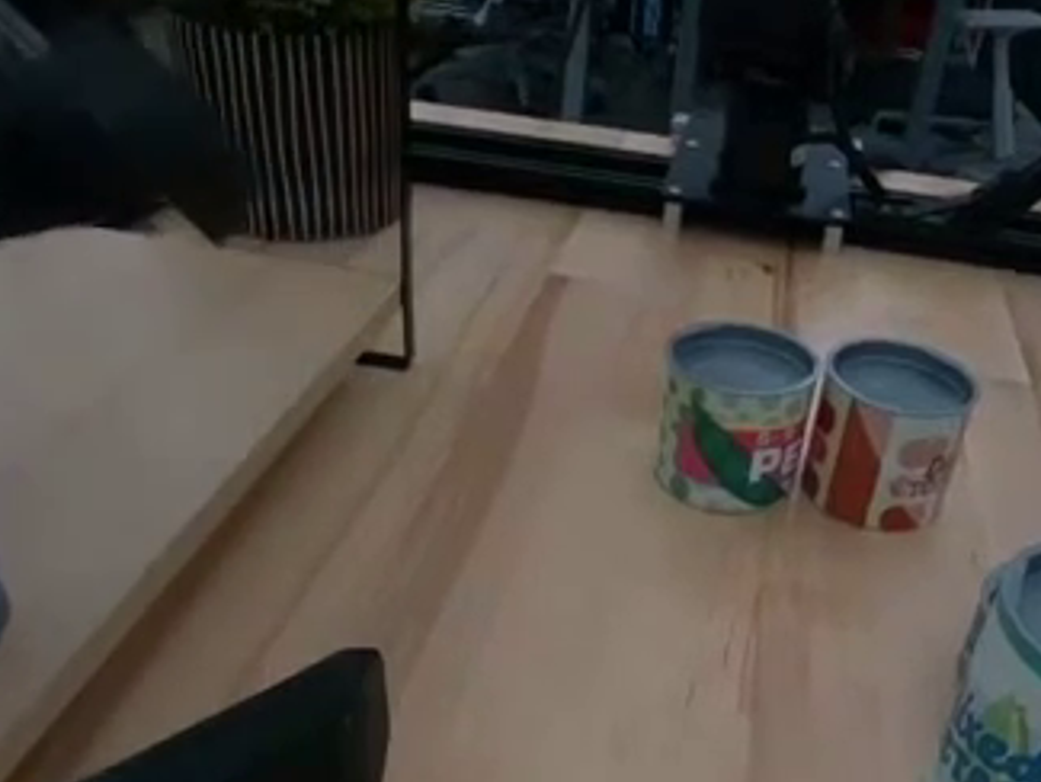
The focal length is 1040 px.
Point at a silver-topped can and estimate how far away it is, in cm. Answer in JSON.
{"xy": [744, 366], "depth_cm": 43.5}
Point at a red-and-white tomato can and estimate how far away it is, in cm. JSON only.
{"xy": [895, 408], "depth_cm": 40.7}
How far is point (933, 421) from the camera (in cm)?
40.9
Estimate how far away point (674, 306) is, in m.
0.598
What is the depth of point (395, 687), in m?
0.340
